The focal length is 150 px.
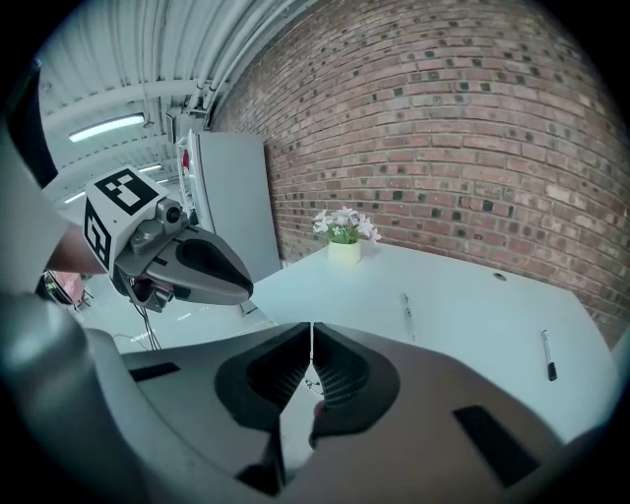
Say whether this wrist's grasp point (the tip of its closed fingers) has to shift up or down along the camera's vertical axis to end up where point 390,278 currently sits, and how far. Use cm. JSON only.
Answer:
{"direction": "down", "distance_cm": 4.2}

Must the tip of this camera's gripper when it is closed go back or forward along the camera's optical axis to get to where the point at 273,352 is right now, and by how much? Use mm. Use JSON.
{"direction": "back", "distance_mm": 40}

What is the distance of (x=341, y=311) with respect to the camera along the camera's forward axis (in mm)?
349

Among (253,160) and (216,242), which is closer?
(216,242)

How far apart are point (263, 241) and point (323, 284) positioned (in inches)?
38.83

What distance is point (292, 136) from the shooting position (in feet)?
3.019

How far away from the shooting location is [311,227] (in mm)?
1100

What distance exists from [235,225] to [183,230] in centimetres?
104.5

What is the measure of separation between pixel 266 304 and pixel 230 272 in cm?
26.9

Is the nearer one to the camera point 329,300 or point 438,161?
point 329,300

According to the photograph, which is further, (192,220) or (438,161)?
(192,220)

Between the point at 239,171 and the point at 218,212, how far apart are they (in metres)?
0.349

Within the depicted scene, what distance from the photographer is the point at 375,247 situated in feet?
2.220

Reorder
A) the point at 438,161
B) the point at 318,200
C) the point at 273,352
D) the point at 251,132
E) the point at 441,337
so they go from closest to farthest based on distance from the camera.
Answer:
1. the point at 273,352
2. the point at 441,337
3. the point at 438,161
4. the point at 318,200
5. the point at 251,132

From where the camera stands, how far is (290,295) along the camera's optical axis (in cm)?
41.8

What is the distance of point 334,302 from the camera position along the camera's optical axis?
0.380m

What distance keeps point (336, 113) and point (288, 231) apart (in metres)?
0.961

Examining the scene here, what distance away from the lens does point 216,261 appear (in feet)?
0.536

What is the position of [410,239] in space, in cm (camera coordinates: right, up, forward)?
(46.5, 4.4, 63.7)

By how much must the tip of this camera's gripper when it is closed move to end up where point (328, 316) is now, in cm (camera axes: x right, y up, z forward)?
(4.3, -11.0, 23.3)

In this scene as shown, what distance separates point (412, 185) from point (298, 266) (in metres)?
0.602

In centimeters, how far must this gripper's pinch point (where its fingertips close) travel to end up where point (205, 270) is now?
11.2

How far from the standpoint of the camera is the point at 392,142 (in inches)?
21.29

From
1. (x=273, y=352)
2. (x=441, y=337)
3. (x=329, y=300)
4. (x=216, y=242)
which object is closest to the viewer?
(x=273, y=352)

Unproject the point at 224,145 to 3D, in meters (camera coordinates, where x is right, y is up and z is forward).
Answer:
(-0.640, 0.750, 0.856)

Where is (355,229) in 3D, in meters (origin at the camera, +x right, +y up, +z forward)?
(0.148, 0.067, 0.508)

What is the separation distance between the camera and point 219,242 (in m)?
0.176
